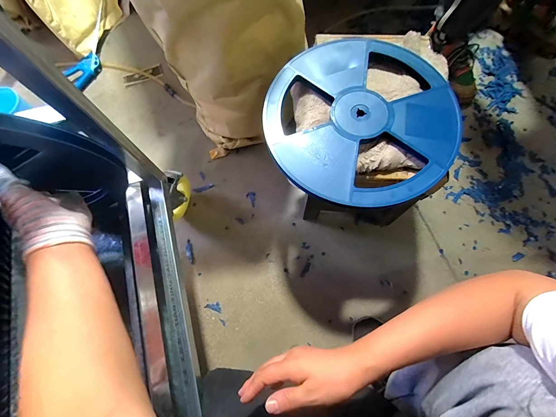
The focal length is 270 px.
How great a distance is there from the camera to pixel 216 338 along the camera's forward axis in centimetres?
64.4

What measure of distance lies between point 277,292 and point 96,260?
445 mm

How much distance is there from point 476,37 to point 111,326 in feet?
3.931

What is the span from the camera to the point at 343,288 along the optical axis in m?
0.675

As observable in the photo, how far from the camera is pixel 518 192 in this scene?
71.9cm

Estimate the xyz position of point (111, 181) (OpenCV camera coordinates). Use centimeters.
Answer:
(-30.6, -5.0, 49.8)

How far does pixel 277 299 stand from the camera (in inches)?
26.39

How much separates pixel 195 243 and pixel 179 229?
59mm

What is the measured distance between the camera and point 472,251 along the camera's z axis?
68.0cm

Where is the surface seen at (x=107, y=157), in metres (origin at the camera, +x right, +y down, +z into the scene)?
(-0.279, -0.084, 0.446)

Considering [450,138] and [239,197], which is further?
[239,197]

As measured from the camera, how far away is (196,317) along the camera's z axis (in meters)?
0.656

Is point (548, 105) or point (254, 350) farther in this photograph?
point (548, 105)

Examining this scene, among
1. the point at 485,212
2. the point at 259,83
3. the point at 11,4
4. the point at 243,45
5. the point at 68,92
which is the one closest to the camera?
the point at 68,92

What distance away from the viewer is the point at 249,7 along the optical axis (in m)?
0.466

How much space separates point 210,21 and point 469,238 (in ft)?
2.487

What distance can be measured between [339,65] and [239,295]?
21.72 inches

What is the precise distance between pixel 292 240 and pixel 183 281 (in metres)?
0.295

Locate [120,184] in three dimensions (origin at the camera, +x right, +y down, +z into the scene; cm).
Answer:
(-29.6, -4.5, 50.9)

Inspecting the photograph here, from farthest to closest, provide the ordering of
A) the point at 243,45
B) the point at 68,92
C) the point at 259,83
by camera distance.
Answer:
1. the point at 259,83
2. the point at 243,45
3. the point at 68,92

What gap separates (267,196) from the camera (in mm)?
744

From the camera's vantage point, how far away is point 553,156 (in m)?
0.739
